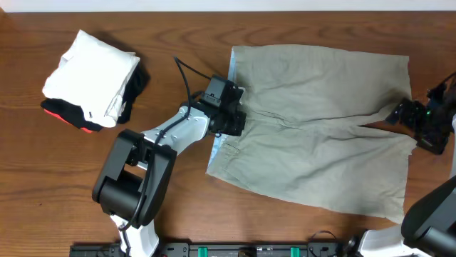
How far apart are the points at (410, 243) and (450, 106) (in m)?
0.269
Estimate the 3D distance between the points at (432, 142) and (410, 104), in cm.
9.4
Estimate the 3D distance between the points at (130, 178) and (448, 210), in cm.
45.1
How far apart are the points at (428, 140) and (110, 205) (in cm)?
66.1
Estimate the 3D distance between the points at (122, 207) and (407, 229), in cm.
42.4
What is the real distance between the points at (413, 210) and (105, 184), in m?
0.469
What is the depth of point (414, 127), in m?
0.714
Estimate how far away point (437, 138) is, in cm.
71.3
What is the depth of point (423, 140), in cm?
71.6
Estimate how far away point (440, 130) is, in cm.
66.4
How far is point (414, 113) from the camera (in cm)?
72.0
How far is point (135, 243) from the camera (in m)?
0.597
